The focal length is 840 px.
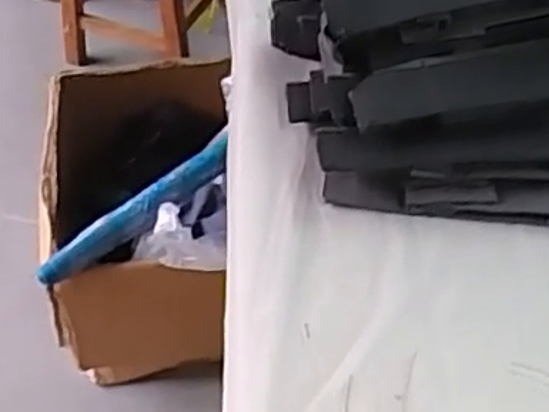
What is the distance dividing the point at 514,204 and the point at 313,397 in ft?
0.555

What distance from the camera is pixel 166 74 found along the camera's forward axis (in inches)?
53.00

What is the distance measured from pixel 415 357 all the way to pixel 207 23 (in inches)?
56.64

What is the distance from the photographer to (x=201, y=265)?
1.046 meters

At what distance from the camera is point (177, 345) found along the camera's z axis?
115.8 centimetres

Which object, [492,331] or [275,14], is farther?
[275,14]

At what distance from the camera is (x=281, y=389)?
17.00 inches

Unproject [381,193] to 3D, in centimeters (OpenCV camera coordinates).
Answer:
(6.4, -0.8, 49.8)

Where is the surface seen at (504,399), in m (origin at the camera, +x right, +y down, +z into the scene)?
(0.117, 0.099, 0.422)

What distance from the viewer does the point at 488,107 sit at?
0.497m

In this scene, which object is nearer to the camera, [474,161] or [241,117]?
[474,161]

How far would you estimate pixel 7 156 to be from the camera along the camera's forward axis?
1646 mm

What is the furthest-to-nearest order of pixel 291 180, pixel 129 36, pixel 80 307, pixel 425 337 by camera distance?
pixel 129 36 → pixel 80 307 → pixel 291 180 → pixel 425 337

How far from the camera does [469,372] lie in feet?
1.420

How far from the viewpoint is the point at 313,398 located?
42.7 centimetres

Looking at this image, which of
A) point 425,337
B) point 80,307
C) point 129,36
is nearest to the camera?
point 425,337

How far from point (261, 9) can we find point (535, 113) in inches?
8.85

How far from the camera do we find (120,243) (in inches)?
42.15

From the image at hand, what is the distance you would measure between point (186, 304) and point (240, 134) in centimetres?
58.3

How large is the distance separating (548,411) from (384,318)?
9.6cm

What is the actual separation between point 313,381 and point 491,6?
25.4 cm

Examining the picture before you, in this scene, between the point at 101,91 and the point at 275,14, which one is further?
the point at 101,91

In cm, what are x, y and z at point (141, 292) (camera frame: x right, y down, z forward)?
(-16.7, 11.0, 108.2)
